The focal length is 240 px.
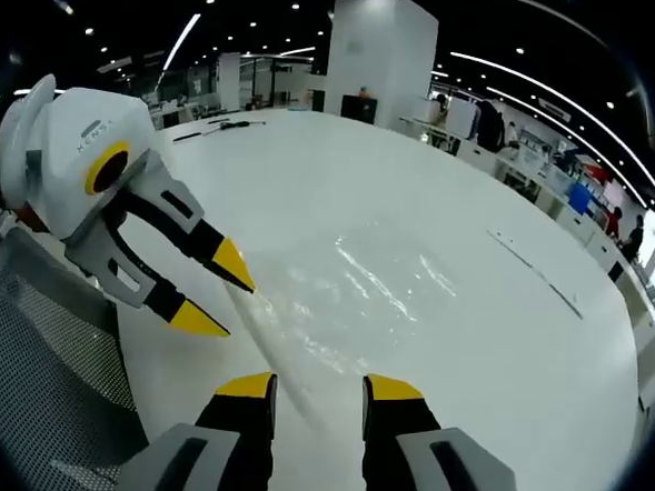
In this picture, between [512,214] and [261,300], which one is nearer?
[261,300]

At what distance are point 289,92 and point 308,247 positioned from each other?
5363 mm

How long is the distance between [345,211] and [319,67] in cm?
265.8

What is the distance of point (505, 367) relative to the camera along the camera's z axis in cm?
17.3

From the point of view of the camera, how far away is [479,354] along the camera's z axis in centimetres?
18.7

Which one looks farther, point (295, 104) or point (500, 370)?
point (295, 104)

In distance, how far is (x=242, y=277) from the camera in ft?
0.52

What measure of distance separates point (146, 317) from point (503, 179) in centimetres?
354.2

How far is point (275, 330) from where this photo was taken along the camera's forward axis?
194mm

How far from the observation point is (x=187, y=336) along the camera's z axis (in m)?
0.17

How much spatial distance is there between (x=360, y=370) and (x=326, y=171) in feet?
1.38

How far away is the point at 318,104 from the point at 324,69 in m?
0.46

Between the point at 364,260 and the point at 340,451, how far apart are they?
0.690 ft

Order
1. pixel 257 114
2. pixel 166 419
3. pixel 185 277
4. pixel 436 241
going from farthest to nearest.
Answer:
pixel 257 114, pixel 436 241, pixel 185 277, pixel 166 419

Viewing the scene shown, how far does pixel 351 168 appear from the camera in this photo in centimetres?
53.7

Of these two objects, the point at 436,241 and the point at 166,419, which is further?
the point at 436,241

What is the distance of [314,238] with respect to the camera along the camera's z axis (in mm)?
304

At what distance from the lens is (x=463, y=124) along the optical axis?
5.515 ft

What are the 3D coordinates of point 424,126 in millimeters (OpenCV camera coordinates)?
(922, -1144, 1879)

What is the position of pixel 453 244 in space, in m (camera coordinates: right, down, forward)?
(0.202, -0.003, 0.337)

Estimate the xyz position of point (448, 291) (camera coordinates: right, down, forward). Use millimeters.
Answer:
(149, 54, 255)

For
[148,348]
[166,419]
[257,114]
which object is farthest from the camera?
[257,114]

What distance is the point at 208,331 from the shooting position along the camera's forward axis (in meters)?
0.14
